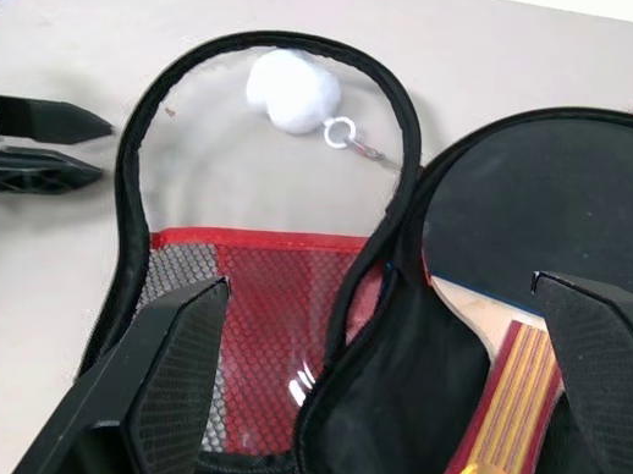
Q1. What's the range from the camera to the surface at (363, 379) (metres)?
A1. 0.202 m

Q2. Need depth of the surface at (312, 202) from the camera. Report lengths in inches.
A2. 11.1 in

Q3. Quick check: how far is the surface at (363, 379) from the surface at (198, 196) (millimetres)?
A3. 160 mm

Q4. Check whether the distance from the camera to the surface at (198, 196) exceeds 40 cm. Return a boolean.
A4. false

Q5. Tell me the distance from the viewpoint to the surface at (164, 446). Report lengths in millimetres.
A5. 69 mm

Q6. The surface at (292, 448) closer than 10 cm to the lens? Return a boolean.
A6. false

